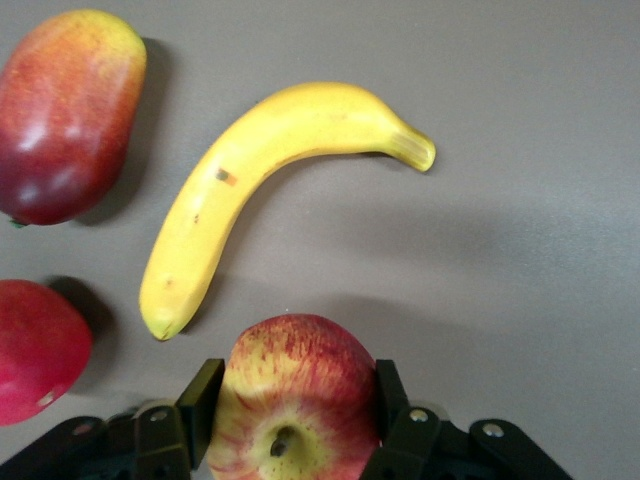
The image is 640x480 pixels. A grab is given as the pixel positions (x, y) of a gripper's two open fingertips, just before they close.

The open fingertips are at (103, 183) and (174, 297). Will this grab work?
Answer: No

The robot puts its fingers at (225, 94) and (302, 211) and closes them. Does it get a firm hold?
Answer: Yes

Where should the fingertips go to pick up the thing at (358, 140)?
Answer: [[215, 132], [272, 217]]

